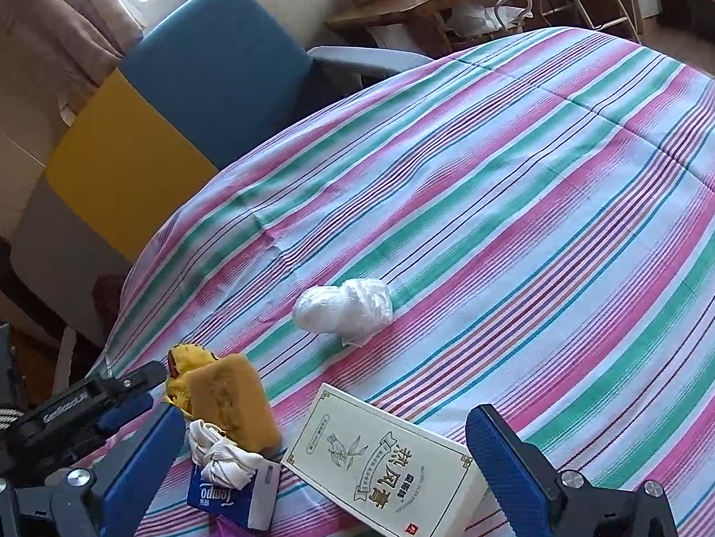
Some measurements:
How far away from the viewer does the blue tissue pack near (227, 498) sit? 19.9cm
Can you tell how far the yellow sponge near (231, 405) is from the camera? 21.8cm
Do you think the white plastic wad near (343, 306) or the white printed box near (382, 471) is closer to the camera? the white printed box
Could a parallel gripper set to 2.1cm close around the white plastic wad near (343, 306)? no
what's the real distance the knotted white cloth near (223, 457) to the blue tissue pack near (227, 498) 3.7cm
